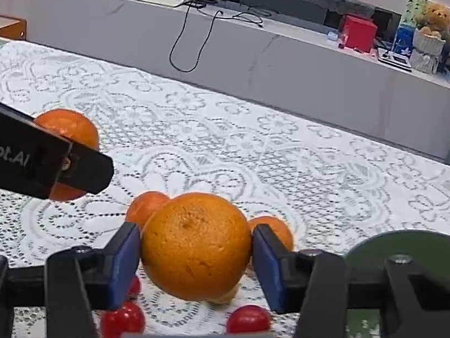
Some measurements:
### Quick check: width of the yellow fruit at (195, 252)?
Roughly 40mm.

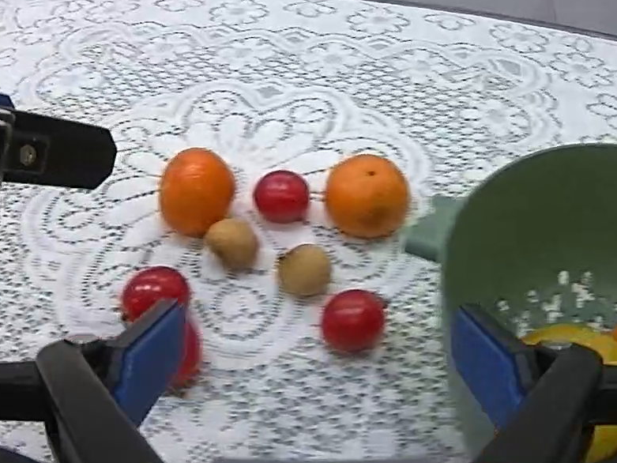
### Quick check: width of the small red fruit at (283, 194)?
Roughly 32mm.

